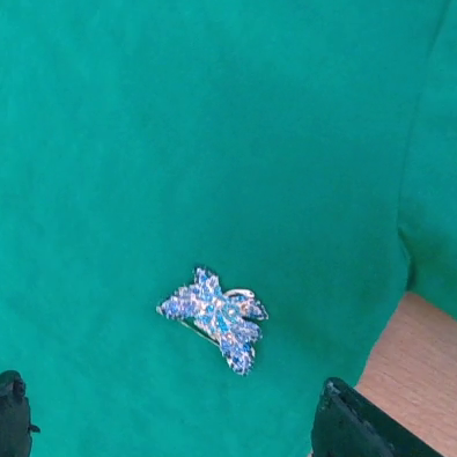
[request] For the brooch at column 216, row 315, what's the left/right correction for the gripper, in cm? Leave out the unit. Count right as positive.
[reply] 1.6
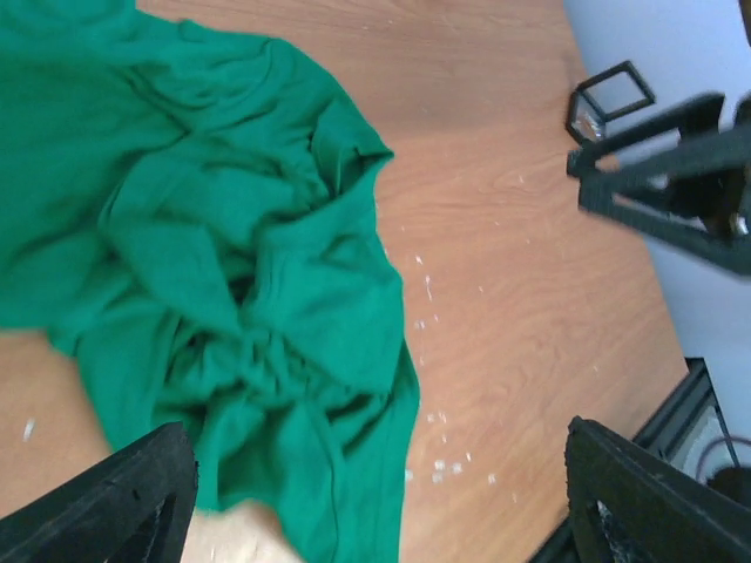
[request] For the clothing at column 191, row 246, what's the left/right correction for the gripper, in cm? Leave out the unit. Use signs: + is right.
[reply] -9.4
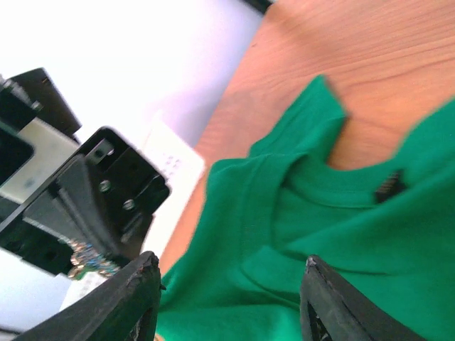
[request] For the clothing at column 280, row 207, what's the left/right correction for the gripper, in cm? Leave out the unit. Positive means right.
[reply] 3.3
